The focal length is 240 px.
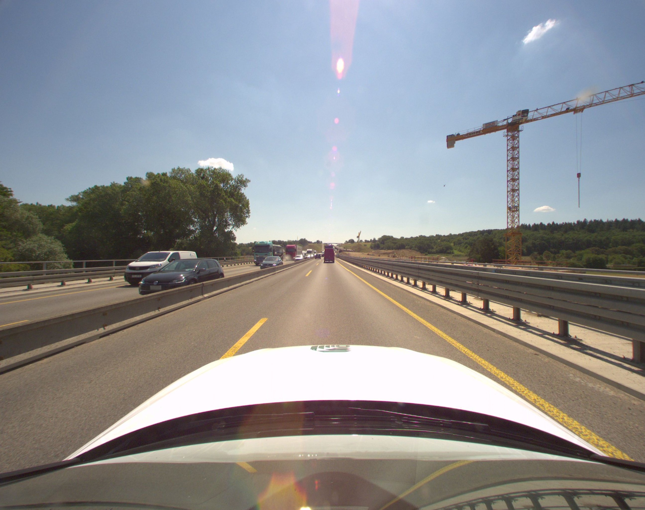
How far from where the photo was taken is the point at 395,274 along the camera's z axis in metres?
14.1

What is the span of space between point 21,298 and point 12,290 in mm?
2330

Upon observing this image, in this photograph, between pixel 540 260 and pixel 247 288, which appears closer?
pixel 247 288

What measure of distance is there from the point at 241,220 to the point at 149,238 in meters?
34.1

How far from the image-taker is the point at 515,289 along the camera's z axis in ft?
15.9

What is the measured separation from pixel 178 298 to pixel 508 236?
70.2 metres

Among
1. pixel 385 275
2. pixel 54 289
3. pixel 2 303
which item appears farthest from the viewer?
pixel 385 275

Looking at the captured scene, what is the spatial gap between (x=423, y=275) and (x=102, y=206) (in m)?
93.7

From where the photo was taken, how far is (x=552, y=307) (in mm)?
4150

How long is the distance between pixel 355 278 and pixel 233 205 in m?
45.3

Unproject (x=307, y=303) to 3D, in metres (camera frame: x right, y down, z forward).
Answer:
(-0.61, 1.56, 7.64)

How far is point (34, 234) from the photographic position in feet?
148

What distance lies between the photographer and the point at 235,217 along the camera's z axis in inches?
2112

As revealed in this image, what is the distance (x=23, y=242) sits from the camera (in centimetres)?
4260

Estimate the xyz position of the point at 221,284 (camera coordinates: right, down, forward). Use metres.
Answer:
(-4.39, 1.26, 10.03)

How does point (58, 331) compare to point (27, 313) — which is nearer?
point (58, 331)

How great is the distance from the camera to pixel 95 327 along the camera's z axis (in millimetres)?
4545

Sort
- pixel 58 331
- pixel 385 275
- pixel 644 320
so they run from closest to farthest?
pixel 644 320 < pixel 58 331 < pixel 385 275

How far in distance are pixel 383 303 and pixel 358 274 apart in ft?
37.9

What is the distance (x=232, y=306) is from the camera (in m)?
7.27

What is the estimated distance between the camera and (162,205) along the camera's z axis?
63732mm

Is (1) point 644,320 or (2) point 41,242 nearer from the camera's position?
(1) point 644,320

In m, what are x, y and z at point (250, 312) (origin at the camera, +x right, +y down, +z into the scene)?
(-2.05, 1.57, 6.50)
